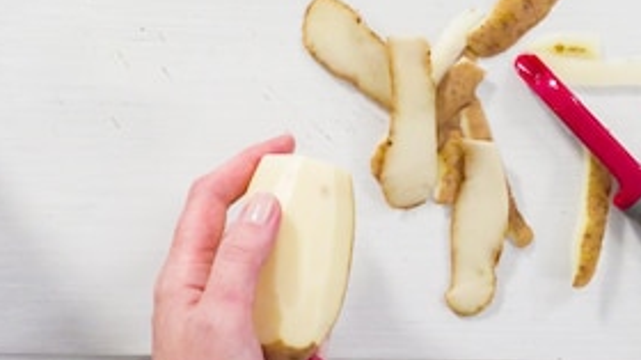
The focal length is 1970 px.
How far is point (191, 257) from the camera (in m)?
0.873
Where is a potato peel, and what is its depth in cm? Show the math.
Pixel: (477, 228)
Edges: (468, 315), (486, 143)
Size in pixels = √((486 − 468)² + (315 − 143)²) = 173 px
Physical size ≈ 8.3 cm
Depth = focal length × physical size ÷ size in pixels = 1970 × 8.3 ÷ 173 = 94.5 cm
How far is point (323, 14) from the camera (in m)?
0.949
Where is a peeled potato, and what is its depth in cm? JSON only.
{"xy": [303, 257], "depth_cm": 86.4}
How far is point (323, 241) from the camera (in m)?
0.869
